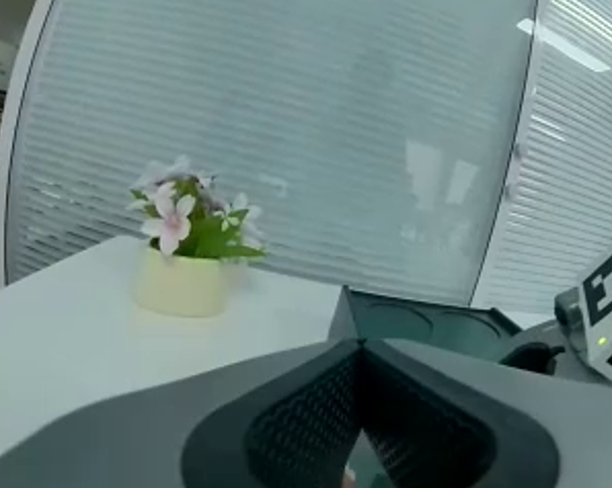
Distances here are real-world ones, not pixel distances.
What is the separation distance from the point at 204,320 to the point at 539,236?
0.73 m

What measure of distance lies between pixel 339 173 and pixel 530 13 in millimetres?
618

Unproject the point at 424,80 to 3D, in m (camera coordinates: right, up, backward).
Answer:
(0.233, 0.331, -0.539)

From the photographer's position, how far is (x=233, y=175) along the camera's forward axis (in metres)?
0.60

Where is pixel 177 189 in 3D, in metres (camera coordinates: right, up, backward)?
(-0.172, 0.068, -0.407)

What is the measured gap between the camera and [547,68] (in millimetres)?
515

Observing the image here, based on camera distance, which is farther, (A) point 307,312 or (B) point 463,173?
(B) point 463,173

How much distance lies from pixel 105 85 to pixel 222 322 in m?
0.53

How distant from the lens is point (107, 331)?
1.118 ft

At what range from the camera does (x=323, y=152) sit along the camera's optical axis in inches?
22.96

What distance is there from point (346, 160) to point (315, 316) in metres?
0.30

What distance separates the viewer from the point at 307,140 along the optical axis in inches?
22.74

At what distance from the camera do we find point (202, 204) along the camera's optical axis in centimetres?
39.9

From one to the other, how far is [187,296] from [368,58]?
0.52 m

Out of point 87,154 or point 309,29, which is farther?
point 87,154

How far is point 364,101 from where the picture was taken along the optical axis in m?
0.56

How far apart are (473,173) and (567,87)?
365 mm

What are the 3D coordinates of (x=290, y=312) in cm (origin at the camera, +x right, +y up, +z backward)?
(-2.5, -10.8, -49.5)

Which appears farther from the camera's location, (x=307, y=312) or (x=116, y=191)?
(x=116, y=191)

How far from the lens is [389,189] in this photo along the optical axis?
60.0cm

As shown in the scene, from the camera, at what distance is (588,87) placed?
0.52m
